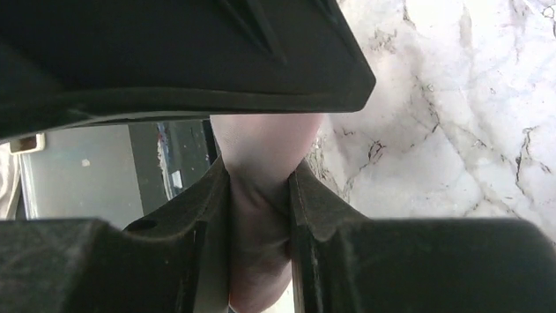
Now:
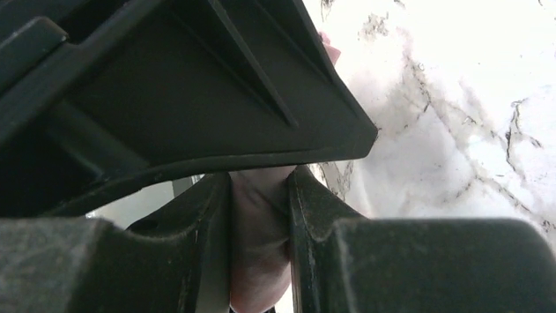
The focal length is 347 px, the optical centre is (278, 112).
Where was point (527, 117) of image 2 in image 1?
[538, 144]
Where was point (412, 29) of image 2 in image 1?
[422, 49]
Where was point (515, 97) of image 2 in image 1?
[527, 124]
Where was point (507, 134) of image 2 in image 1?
[518, 159]
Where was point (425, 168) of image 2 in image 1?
[431, 188]
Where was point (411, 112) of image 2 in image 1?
[419, 132]
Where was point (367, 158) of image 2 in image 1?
[370, 175]
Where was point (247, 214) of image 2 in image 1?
moved
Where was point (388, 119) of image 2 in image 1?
[393, 137]
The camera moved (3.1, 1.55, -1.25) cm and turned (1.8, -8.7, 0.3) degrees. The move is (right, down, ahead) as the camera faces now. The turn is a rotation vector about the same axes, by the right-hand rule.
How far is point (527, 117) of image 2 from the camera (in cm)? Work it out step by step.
Match in image 1: (538, 144)
Lens distortion: small
Corrected for the turn = (538, 144) rotated by (-1.8, 8.7, -0.3) degrees = (633, 159)
Disparity in x = 633 - 527 = 106 px
Pixels from centre = 633 - 278 = 355 px
Depth = (focal length · move right - pixels from centre · move ahead) / disparity = (347 · 3.1 - 355 · (-1.25)) / 106 = (1075.7 - (-443.75)) / 106 = 1519.45 / 106 = 14.3 cm
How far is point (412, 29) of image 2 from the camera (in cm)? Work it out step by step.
Match in image 1: (422, 49)
Lens distortion: small
Corrected for the turn = (422, 49) rotated by (-1.8, 8.7, -0.3) degrees = (487, 55)
Disparity in x = 487 - 412 = 75 px
Pixels from centre = 487 - 278 = 209 px
Depth = (focal length · move right - pixels from centre · move ahead) / disparity = (347 · 3.1 - 209 · (-1.25)) / 75 = (1075.7 - (-261.25)) / 75 = 1336.95 / 75 = 17.8 cm
